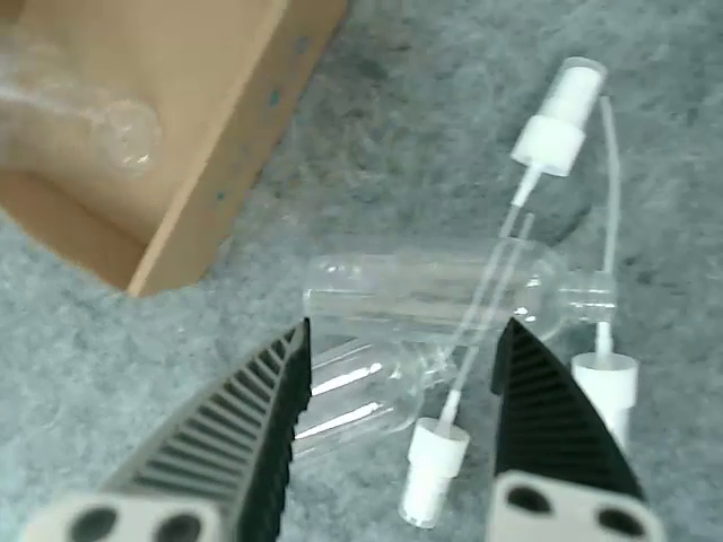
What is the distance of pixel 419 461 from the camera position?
0.737 ft

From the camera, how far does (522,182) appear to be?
0.219 meters

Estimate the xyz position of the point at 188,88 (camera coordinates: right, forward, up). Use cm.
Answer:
(-8.7, 25.6, 9.3)

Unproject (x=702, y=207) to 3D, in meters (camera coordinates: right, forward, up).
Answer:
(0.141, 0.211, 0.027)

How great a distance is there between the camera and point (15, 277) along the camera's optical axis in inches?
11.07

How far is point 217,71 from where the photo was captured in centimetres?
25.3

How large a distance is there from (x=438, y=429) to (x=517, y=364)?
0.127 m

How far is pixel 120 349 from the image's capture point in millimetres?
268

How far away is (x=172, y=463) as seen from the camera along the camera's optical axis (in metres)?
0.085

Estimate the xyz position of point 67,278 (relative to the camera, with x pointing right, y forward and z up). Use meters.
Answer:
(-0.157, 0.274, -0.002)

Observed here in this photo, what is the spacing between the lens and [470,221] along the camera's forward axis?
230 millimetres

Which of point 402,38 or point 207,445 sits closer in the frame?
point 207,445

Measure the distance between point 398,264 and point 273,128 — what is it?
85mm

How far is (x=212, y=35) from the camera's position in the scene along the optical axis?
0.831 ft

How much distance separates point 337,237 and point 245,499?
6.78 inches

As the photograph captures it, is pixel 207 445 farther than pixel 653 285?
No

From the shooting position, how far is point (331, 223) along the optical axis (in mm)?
243

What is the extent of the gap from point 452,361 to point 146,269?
0.137 meters

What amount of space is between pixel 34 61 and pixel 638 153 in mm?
300

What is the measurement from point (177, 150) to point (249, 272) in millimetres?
72
